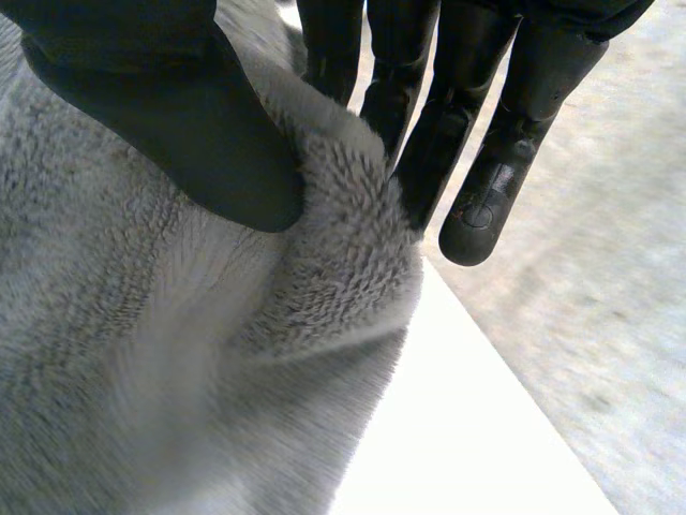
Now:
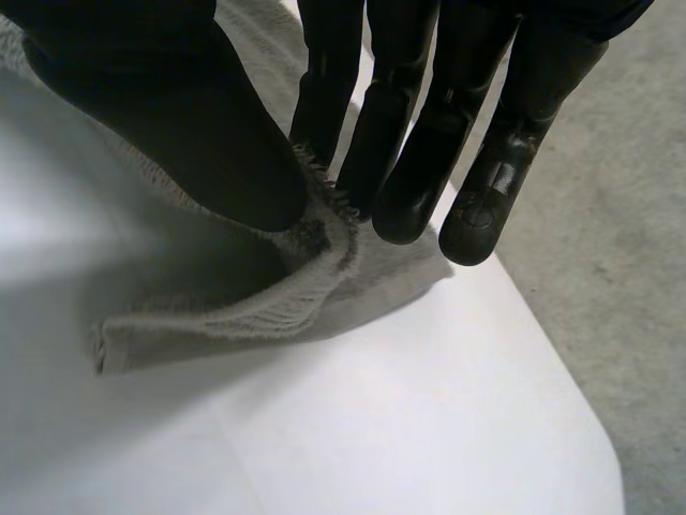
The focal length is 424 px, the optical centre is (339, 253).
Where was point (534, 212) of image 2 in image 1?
[656, 465]
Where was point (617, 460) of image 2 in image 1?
out of view
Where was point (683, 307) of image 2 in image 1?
out of view
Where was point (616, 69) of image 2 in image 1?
out of view
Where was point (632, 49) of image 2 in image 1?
out of view
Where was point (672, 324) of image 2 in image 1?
out of view
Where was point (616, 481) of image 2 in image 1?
out of view
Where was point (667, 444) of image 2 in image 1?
out of view
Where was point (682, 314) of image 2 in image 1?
out of view
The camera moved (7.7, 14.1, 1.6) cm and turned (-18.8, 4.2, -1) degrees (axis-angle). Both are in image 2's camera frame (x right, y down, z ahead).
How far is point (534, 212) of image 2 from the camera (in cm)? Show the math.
Same point in image 1: (656, 465)
Lens distortion: small
With the camera's turn undone = (656, 465) rotated by (18.8, -4.2, 1) degrees = (581, 309)
Disparity in y = 309 - 212 = 97 px
Pixels from centre = 309 - 253 = 56 px
Depth = (focal length * move down - pixels from centre * move ahead) / disparity = (424 * 14.1 - 56 * 1.6) / 97 = (5978.4 - 89.6) / 97 = 5888.8 / 97 = 60.7 cm
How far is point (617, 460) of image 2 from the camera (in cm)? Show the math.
Same point in image 1: out of view, so can't triangulate
Depth: about 59.7 cm
